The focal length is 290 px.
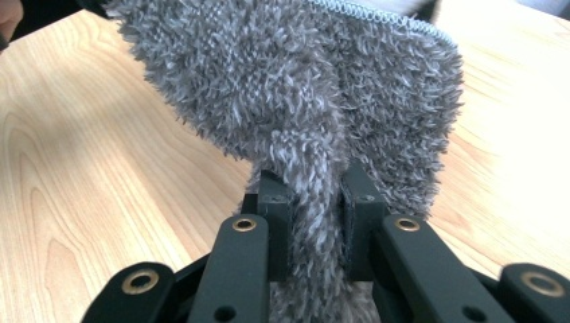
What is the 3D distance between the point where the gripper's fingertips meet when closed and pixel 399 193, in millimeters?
37

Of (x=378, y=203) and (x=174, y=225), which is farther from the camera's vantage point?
(x=174, y=225)

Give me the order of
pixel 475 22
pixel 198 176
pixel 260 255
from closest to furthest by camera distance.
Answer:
pixel 260 255 < pixel 198 176 < pixel 475 22

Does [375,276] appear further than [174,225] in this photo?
No

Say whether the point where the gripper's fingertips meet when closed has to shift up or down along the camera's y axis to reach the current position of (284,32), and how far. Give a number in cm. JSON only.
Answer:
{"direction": "up", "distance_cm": 4.3}

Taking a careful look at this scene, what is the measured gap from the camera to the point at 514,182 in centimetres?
19.8

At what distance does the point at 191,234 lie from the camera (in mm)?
204

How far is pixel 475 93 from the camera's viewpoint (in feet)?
0.800

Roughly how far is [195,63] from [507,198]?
0.211 m

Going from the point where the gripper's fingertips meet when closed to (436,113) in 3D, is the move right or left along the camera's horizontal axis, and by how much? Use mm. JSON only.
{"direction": "right", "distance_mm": 44}

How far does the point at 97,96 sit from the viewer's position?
29.7 cm

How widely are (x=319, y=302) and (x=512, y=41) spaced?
1.051 feet

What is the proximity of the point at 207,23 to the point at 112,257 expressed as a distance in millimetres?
184

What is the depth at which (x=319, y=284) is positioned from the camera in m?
0.078

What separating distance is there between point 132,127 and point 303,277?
24.6 centimetres

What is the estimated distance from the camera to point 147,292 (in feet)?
0.178

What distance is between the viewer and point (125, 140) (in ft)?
0.853

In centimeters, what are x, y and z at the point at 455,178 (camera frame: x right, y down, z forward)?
(12.0, 1.2, 20.5)

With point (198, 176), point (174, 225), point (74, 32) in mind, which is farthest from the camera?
point (74, 32)

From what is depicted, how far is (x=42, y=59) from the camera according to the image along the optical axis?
1.135ft

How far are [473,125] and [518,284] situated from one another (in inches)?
8.17

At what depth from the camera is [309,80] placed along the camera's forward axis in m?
0.084

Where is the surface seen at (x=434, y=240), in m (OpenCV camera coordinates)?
(0.034, 0.018, 0.065)

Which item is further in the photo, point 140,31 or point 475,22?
point 475,22

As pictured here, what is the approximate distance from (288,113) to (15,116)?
348mm

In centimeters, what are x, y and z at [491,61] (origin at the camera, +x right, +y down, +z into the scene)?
(18.7, -9.0, 26.2)

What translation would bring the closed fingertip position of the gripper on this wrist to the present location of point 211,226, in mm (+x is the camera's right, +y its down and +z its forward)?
(-60, 40, 93)
